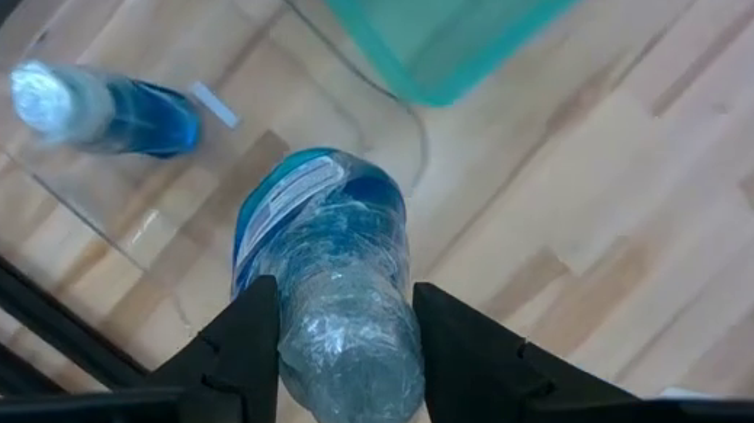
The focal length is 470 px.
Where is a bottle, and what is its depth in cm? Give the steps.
Position in the image: (105, 112)
Endpoints: (95, 152), (111, 74)
Span in pixels = √((111 - 95)² + (152 - 74)²) = 80 px
Real span ≈ 3.6 cm
Depth = focal length · real span / span in pixels = 470 · 3.6 / 80 = 21.1 cm
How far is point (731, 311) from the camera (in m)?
0.392
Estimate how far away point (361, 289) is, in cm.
10.0
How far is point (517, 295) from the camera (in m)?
0.378
